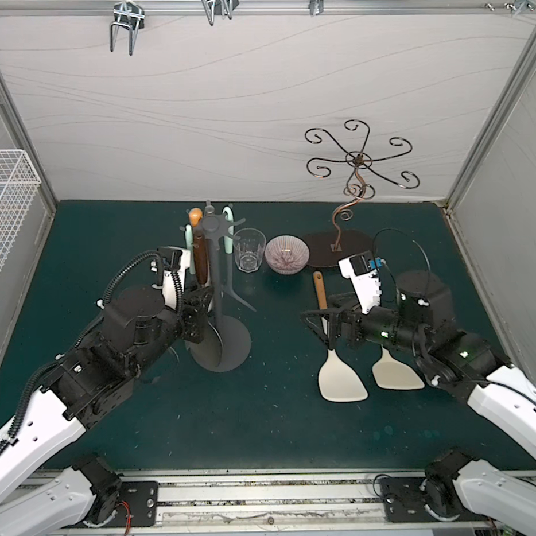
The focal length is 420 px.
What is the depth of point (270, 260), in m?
1.073
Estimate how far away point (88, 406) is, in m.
0.476
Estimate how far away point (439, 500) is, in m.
0.664
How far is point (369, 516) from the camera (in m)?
0.745
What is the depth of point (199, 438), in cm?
82.1
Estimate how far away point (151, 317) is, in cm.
50.5
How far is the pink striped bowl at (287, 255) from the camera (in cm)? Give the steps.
True size ≈ 10.9 cm
Edges: (272, 240), (302, 270)
Size in pixels = √((302 − 272)² + (270 − 240)²) = 42 px
Distance from the camera = focal length × true size ÷ size in pixels = 420 × 10.9 ÷ 42 = 109.0 cm
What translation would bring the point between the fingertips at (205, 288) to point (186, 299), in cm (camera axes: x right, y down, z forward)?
-2.3, 0.7, -8.6
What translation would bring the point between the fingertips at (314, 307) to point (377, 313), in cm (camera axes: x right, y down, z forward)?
8.0, -0.4, -9.2
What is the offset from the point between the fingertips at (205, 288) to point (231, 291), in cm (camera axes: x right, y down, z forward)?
4.2, 2.0, 11.8
